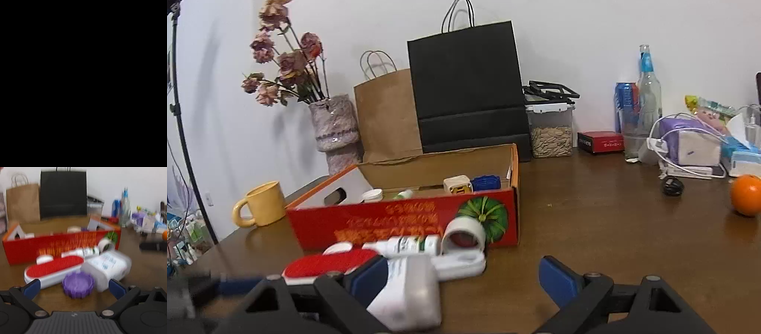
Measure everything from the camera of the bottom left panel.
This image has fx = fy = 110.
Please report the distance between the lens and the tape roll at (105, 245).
Roughly 30.9 centimeters.
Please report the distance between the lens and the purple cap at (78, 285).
Roughly 18.6 centimeters.
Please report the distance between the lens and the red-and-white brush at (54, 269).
Roughly 20.8 centimeters.
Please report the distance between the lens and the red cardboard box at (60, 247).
Roughly 28.3 centimeters.
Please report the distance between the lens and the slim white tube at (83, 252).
Roughly 28.5 centimeters.
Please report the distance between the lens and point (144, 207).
Roughly 88.8 centimeters.
